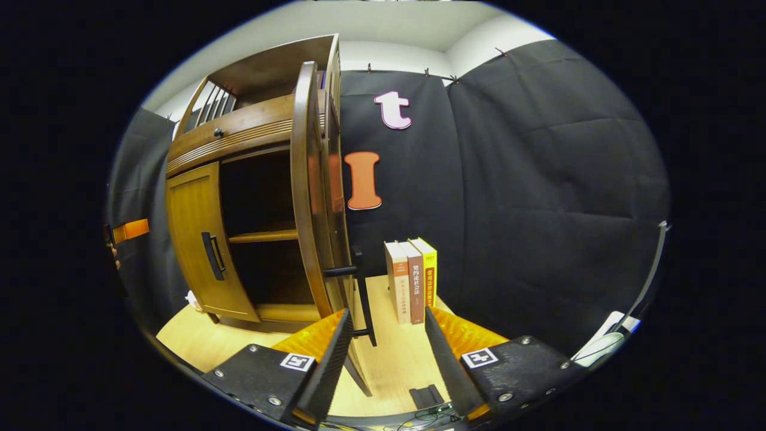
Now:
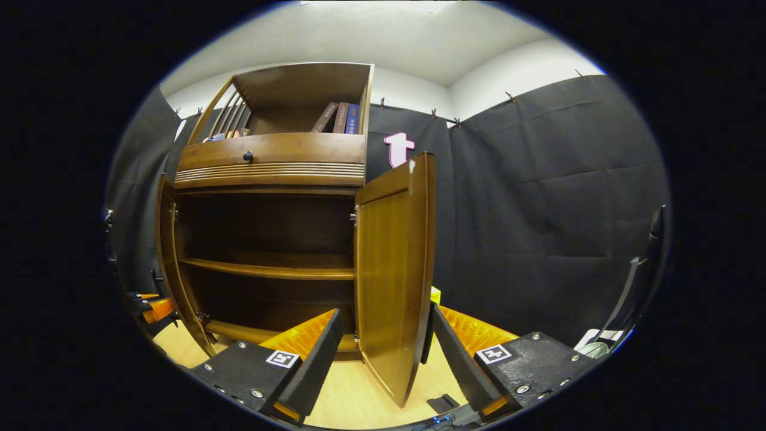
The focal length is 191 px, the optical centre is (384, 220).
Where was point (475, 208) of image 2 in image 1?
[483, 163]
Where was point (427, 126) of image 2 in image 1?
[421, 84]
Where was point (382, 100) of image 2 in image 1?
[368, 66]
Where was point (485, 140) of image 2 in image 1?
[484, 92]
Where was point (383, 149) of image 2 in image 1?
[374, 108]
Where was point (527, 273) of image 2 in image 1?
[545, 234]
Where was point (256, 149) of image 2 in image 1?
[226, 125]
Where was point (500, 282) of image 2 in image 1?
[516, 244]
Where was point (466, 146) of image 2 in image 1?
[467, 100]
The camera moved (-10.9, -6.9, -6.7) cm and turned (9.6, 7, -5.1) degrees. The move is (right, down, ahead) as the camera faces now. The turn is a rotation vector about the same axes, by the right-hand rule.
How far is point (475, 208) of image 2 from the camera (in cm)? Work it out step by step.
In image 1: (483, 163)
Lens distortion: too large to triangulate
Estimated depth ≈ 107.5 cm
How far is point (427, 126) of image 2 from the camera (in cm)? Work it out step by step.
In image 1: (421, 84)
Lens distortion: too large to triangulate
Estimated depth ≈ 124.0 cm
